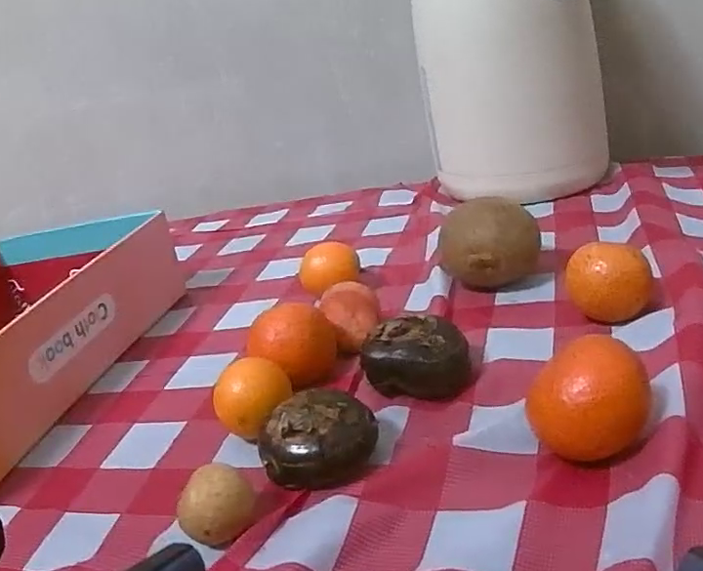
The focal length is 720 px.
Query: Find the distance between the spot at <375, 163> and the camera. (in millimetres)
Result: 631
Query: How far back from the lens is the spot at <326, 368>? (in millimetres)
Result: 307
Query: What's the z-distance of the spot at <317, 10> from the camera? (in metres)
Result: 0.592
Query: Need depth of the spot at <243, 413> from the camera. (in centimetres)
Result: 26.9
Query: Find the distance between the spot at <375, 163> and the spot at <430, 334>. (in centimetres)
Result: 37.4
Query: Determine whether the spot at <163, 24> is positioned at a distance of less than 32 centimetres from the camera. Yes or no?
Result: No
